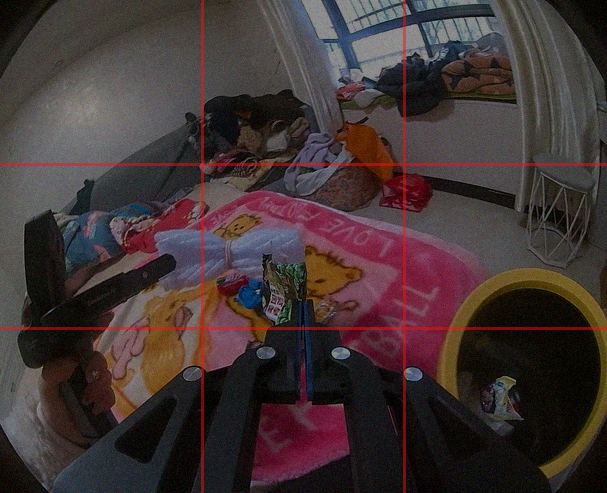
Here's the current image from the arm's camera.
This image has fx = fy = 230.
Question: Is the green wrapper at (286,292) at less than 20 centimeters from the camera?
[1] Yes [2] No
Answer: [1]

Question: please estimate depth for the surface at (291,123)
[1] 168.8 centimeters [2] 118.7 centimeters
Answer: [1]

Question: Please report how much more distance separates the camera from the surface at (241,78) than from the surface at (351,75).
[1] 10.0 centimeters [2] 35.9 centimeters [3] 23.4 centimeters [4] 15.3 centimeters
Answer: [2]

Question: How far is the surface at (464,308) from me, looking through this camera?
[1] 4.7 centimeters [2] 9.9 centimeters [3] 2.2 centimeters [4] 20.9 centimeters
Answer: [4]

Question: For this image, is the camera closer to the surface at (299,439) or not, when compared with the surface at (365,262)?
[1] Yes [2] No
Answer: [1]

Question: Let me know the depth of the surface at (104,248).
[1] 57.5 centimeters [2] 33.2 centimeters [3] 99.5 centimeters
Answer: [3]

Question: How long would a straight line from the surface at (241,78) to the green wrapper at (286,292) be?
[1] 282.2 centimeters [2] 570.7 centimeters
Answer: [1]

